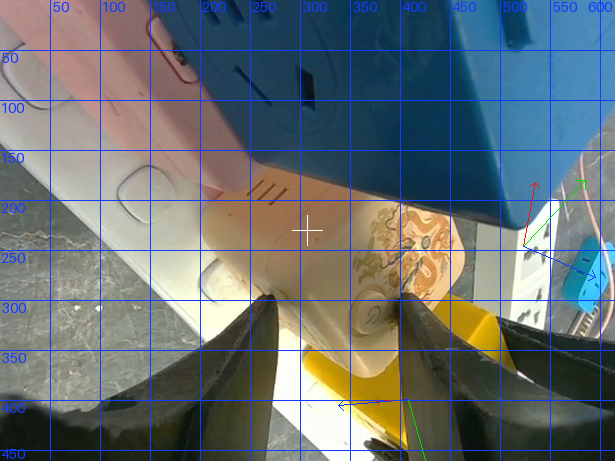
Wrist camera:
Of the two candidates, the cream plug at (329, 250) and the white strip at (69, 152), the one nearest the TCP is the cream plug.
